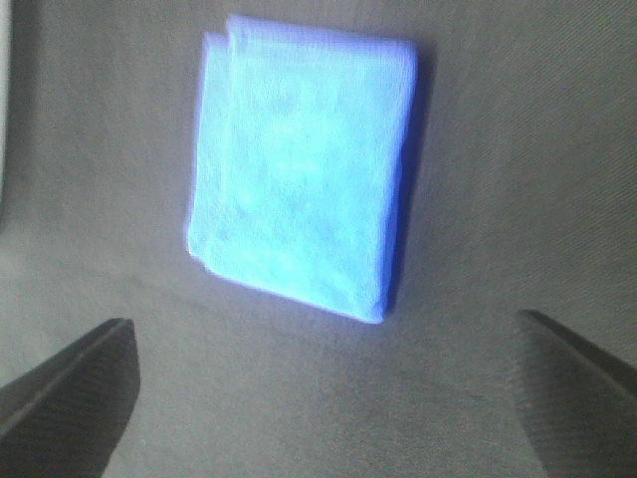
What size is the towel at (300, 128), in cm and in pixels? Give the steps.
Physical size ~ 17.9 cm
Endpoints: (280, 294), (313, 29)
Size in pixels = sqrt((313 - 280)**2 + (294 - 29)**2) = 267 px
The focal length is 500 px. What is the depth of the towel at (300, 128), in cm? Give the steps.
Distance from the camera = focal length * physical size / size in pixels = 500 * 17.9 / 267 = 33.5 cm
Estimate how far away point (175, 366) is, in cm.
40.8
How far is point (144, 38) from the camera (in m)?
0.40
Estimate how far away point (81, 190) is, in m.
0.45
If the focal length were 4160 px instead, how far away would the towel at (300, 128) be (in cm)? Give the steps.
Distance from the camera = focal length * physical size / size in pixels = 4160 * 17.9 / 267 = 278.9 cm
